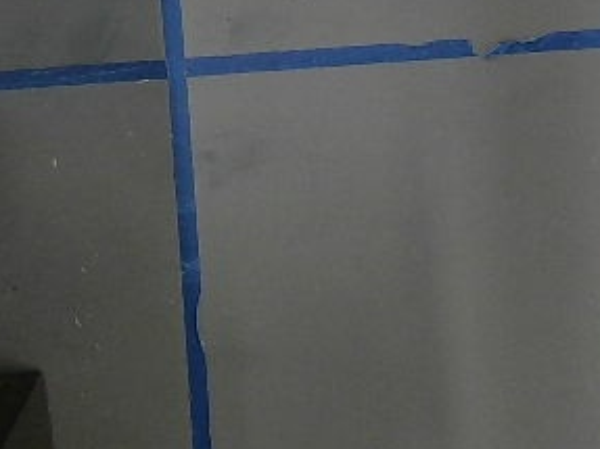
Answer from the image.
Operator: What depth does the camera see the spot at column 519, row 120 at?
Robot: around 20.1 inches
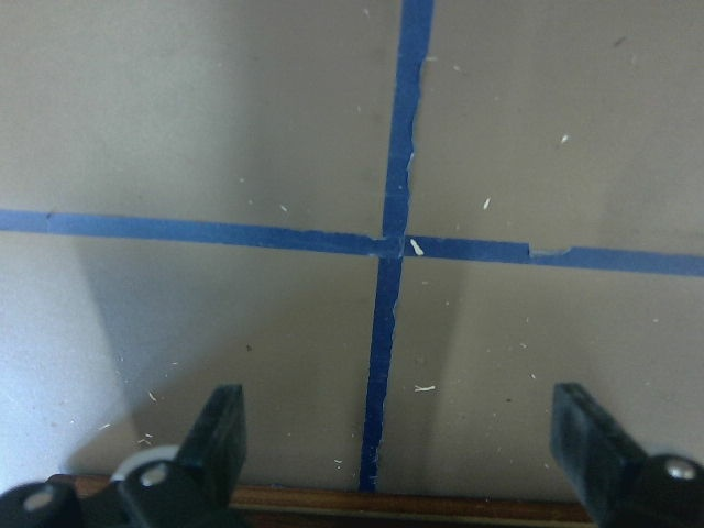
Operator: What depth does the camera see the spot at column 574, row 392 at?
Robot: around 5.2 inches
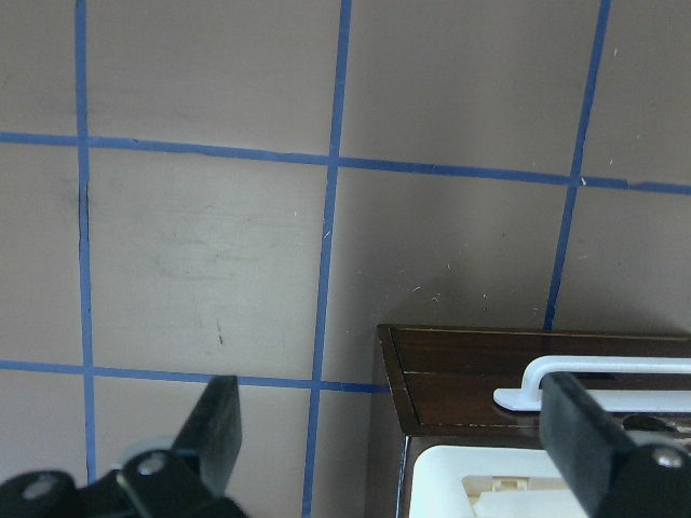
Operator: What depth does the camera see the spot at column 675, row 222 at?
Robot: around 20.2 inches
